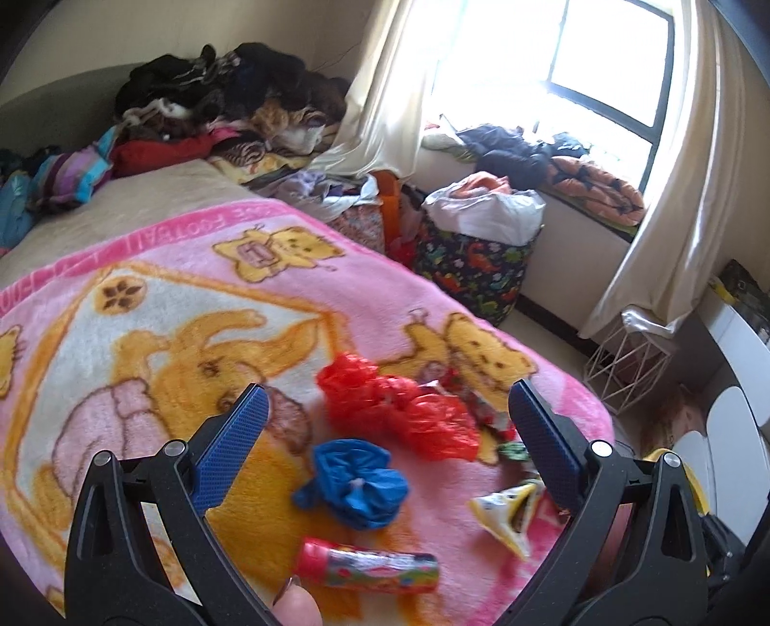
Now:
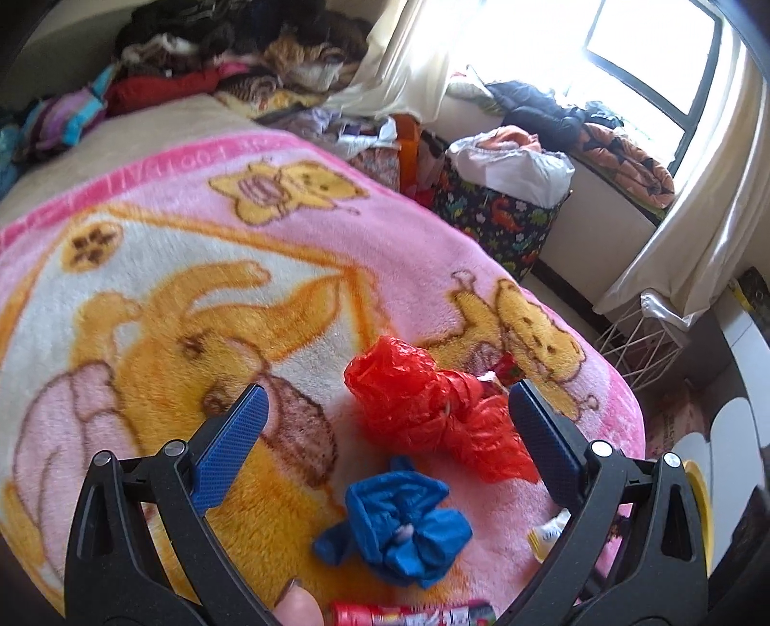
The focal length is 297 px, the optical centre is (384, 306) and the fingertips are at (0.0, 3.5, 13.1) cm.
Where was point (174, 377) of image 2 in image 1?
[197, 388]
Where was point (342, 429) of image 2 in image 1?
[316, 418]
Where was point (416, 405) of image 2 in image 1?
[361, 394]
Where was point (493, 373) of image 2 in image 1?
[436, 382]
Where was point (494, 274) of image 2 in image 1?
[448, 309]
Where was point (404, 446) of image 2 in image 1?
[357, 426]
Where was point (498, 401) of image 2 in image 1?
[433, 398]
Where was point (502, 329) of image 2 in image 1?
[450, 351]
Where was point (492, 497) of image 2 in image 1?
[440, 477]
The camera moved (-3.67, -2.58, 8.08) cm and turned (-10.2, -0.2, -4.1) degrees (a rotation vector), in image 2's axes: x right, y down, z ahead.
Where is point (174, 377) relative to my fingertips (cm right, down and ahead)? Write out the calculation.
Match in image 1: (197, 388)
Lens distortion: large, but it mostly cancels out here
Corrected for the turn = (197, 388) rotated by (10.2, 0.2, 4.1) degrees = (200, 320)
Disparity in y = 320 - 377 = -57 px
Pixels from centre = 320 - 306 = 14 px
Depth = (focal length * move down - pixels from centre * move ahead) / disparity = (297 * (-2.58) - 14 * 8.08) / (-57) = (-766.26 - 113.12) / (-57) = -879.38 / (-57) = 15.4 cm
Right of the camera ≈ -13.7 cm
Down from the camera ≈ 4.6 cm
Offset = (right, down, depth) - fingertips = (-13.7, 4.6, 15.4) - (0.0, 3.5, 13.1) = (-13.7, 1.1, 2.3) cm
Would closing now pinch that exact spot? no
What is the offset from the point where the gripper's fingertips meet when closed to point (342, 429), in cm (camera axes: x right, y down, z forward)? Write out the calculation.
Match in image 1: (316, 418)
Lens distortion: small
Corrected for the turn = (316, 418) rotated by (10.2, 0.2, 4.1) degrees = (315, 356)
Disparity in y = 356 - 429 = -73 px
Pixels from centre = 356 - 306 = 50 px
Depth = (focal length * move down - pixels from centre * move ahead) / disparity = (297 * (-2.58) - 50 * 8.08) / (-73) = (-766.26 - 404) / (-73) = -1170.26 / (-73) = 16.0 cm
Right of the camera ≈ -2.4 cm
Down from the camera ≈ 7.1 cm
Offset = (right, down, depth) - fingertips = (-2.4, 7.1, 16.0) - (0.0, 3.5, 13.1) = (-2.4, 3.6, 2.9) cm
Would closing now pinch that exact spot? no
